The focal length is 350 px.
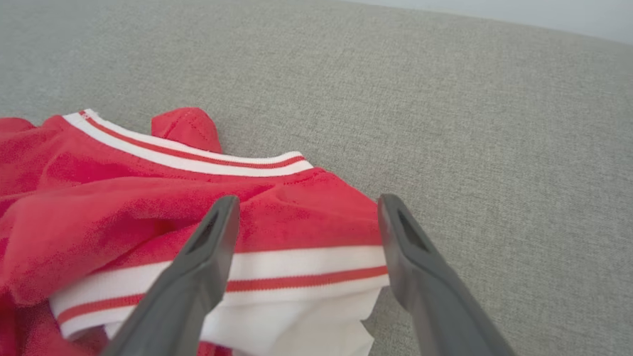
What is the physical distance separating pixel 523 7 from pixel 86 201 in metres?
0.473

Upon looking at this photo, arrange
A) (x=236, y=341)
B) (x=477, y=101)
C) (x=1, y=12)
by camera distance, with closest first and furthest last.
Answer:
(x=236, y=341) → (x=477, y=101) → (x=1, y=12)

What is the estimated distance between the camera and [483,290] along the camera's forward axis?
0.157 metres

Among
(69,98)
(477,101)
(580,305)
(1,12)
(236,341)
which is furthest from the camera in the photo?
(1,12)

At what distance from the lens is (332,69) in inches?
9.65

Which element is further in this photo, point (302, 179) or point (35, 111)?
point (35, 111)

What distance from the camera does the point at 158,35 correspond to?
0.924 ft

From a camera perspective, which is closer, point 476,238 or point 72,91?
point 476,238

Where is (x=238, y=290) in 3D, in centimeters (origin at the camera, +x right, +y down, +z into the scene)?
(-2.4, 3.5, 10.9)

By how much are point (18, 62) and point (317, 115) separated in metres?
0.257

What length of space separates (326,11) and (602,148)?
22.8 centimetres

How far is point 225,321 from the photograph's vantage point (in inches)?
4.21

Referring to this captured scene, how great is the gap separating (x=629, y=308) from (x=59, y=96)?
0.357 m

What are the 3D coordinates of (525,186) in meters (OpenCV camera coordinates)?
(0.112, 0.005, 0.185)

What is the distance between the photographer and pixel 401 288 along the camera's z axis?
86mm

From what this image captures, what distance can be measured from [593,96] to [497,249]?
0.467ft

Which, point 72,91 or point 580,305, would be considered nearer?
point 580,305

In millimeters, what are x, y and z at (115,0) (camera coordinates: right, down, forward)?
(-194, -172, 327)

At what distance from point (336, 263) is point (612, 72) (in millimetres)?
261

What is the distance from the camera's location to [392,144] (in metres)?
0.203

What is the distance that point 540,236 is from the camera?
169 mm

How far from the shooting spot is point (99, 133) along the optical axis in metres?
0.188

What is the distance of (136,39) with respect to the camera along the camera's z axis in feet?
0.917
